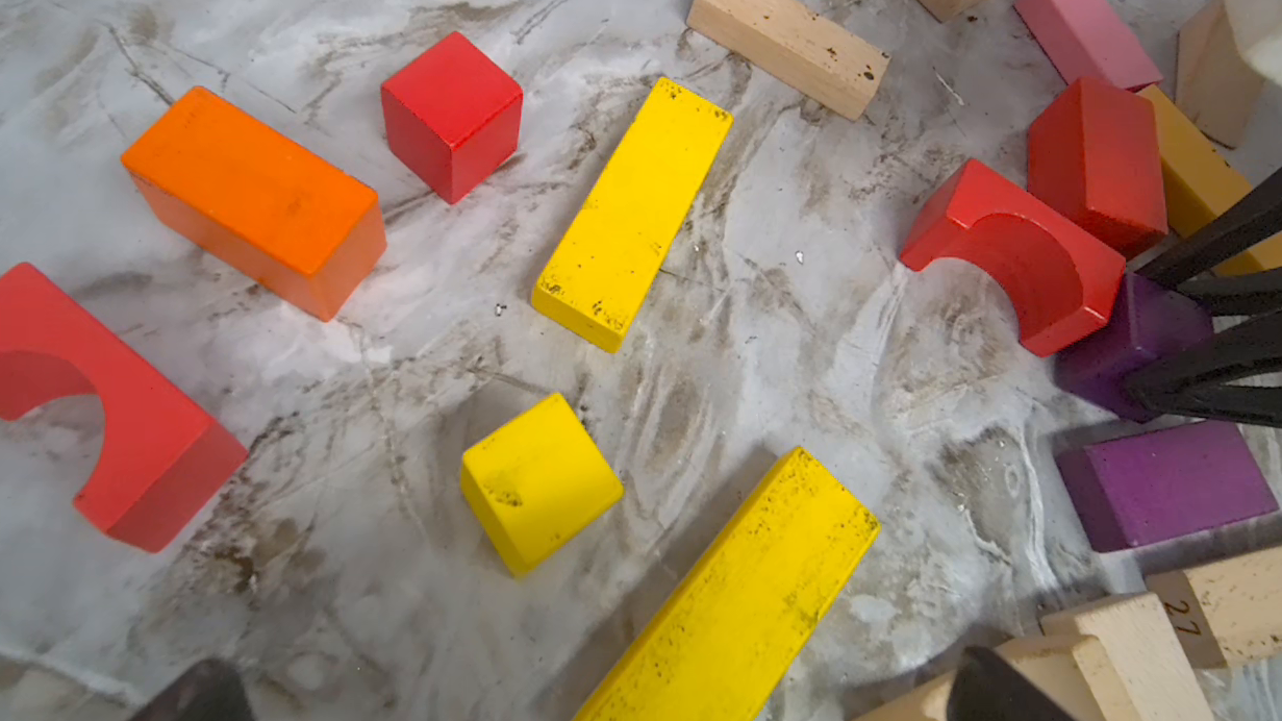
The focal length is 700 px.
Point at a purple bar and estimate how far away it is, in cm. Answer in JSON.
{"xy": [1156, 487], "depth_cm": 20.5}
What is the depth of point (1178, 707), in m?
0.18
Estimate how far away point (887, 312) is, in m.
0.23
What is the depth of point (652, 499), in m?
0.19
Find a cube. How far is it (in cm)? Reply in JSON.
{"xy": [448, 100], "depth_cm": 19.6}
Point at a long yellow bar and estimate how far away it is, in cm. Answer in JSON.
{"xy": [670, 713], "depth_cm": 15.6}
